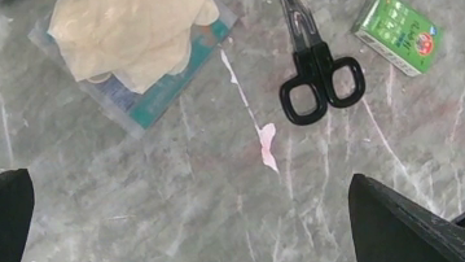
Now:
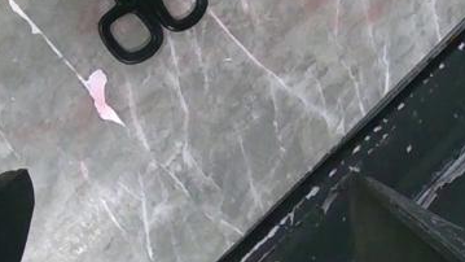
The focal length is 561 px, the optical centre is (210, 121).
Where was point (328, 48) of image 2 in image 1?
[443, 150]
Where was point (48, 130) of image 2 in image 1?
[222, 162]
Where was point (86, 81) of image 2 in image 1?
[260, 130]
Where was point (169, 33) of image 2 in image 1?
[330, 107]
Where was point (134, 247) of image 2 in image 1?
out of view
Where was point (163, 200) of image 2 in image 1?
[292, 245]
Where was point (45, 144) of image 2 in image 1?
[217, 173]
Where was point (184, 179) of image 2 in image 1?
[312, 231]
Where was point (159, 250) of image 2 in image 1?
out of view
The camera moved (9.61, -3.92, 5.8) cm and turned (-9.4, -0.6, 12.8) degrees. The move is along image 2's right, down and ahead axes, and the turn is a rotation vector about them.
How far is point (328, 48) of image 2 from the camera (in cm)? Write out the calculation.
Match in image 1: (443, 150)
Lens distortion: small
Corrected for the turn = (443, 150) rotated by (9.4, 0.6, -12.8) degrees = (443, 4)
Disparity in x = 443 − 328 = 115 px
Pixels from centre = 443 − 210 = 233 px
Depth = (focal length × move right − pixels from centre × move ahead) ÷ disparity = (561 × 9.61 − 233 × 5.8) ÷ 115 = (5391.21 − 1351.4) ÷ 115 = 4039.81 ÷ 115 = 35.1 cm
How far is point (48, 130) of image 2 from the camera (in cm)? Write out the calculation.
Match in image 1: (222, 162)
Lens distortion: small
Corrected for the turn = (222, 162) rotated by (9.4, 0.6, -12.8) degrees = (226, 66)
Disparity in x = 226 − 48 = 178 px
Pixels from centre = 226 − 210 = 16 px
Depth = (focal length × move right − pixels from centre × move ahead) ÷ disparity = (561 × 9.61 − 16 × 5.8) ÷ 178 = (5391.21 − 92.8) ÷ 178 = 5298.41 ÷ 178 = 29.8 cm
